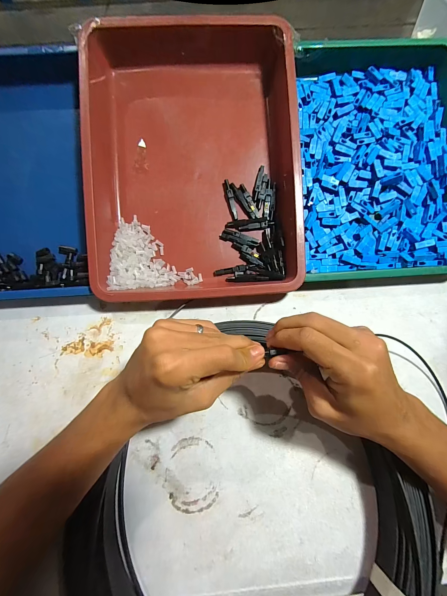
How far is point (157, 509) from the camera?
248 mm

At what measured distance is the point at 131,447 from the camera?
27.2cm

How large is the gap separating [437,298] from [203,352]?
1.152ft

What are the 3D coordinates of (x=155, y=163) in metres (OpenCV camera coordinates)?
(-0.097, -0.192, 0.358)

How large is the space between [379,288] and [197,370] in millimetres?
303

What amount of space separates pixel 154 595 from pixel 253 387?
0.652 ft

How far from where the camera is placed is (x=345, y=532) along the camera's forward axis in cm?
23.9

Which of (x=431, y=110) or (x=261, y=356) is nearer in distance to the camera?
(x=261, y=356)

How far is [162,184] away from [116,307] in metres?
0.186

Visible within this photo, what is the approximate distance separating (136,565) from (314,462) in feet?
0.627

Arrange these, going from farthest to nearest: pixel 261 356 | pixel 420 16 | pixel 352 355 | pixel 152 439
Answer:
pixel 420 16 → pixel 152 439 → pixel 261 356 → pixel 352 355

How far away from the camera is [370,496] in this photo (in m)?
0.250

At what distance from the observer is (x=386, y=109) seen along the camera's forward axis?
13.75 inches

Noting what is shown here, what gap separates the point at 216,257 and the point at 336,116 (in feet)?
0.851

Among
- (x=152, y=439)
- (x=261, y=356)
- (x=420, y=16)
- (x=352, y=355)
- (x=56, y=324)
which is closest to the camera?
(x=352, y=355)

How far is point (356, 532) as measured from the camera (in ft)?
0.783

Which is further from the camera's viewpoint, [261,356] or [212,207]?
[212,207]

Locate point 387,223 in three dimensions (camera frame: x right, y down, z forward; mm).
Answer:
(230, -105, 351)

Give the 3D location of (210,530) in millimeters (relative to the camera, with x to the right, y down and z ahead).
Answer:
(-13, 223, 241)

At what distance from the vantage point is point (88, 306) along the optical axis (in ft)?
1.127

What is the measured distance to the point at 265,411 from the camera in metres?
0.287

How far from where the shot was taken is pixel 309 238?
34.7 cm

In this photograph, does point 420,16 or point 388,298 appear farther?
point 420,16
